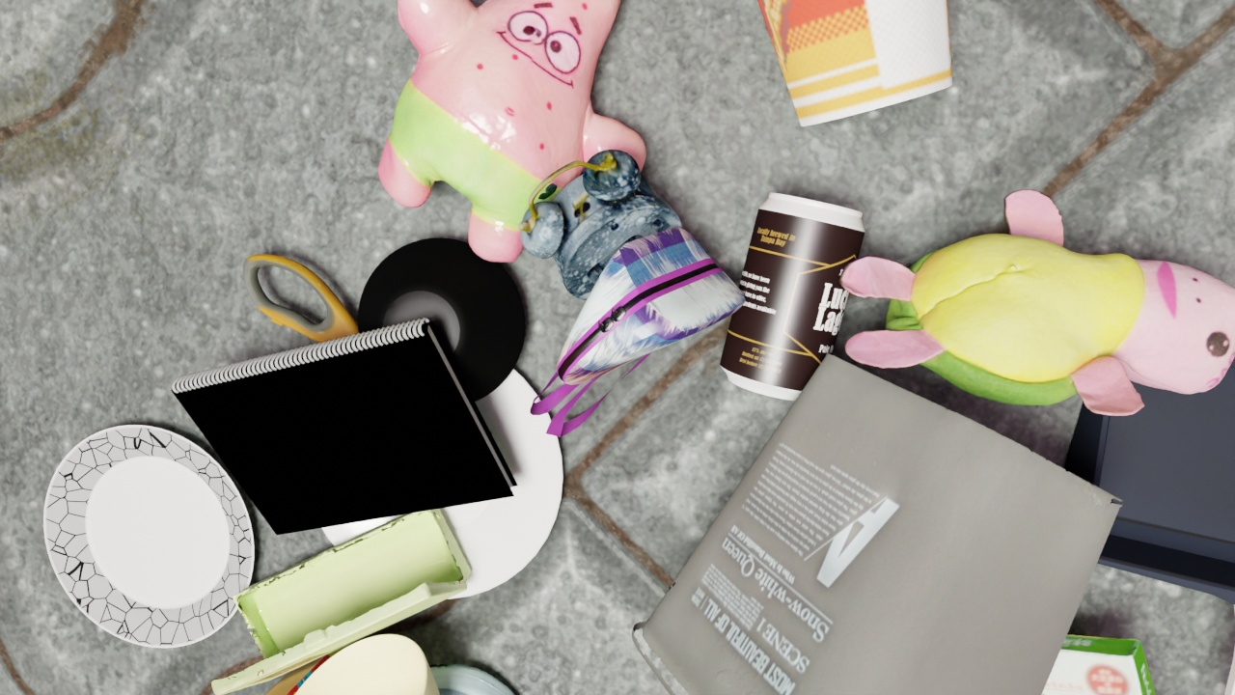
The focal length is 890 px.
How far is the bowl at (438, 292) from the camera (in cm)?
61.9
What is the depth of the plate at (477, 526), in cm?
68.3
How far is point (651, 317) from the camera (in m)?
0.56
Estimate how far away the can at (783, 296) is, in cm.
59.4
